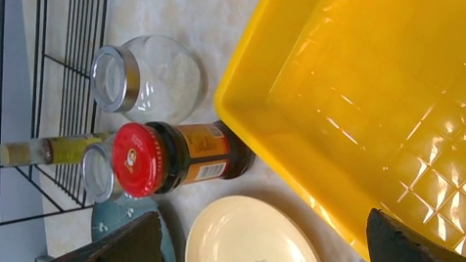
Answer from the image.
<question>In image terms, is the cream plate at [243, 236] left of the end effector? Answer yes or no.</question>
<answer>Yes</answer>
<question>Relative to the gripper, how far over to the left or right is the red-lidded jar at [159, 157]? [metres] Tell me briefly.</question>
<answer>For the red-lidded jar at [159, 157]: 0.092 metres to the left.</answer>
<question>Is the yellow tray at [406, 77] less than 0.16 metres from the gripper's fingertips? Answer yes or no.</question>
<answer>No</answer>
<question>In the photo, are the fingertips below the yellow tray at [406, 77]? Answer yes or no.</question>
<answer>Yes.</answer>
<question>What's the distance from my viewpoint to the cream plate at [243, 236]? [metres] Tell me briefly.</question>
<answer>About 0.438 metres.</answer>
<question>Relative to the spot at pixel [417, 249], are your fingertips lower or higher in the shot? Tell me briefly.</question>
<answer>In the shot, the fingertips appear higher than the spot at pixel [417, 249].</answer>
